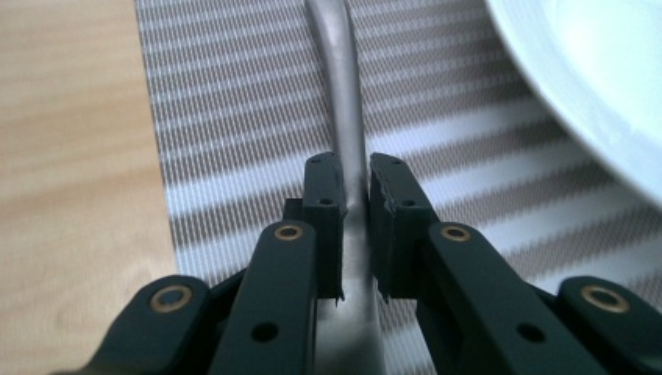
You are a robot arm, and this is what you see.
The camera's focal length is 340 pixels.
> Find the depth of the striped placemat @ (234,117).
12.9 centimeters.
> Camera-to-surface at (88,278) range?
10.4 centimeters.
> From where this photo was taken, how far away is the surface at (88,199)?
11.3 centimeters.
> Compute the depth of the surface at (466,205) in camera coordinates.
12.4 centimeters.
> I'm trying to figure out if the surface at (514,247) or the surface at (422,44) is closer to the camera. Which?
The surface at (514,247).
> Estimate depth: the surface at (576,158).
13.6 centimeters.
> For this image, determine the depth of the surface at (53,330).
9.8 centimeters.
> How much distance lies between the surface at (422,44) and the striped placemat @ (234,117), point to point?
8.9 centimeters.
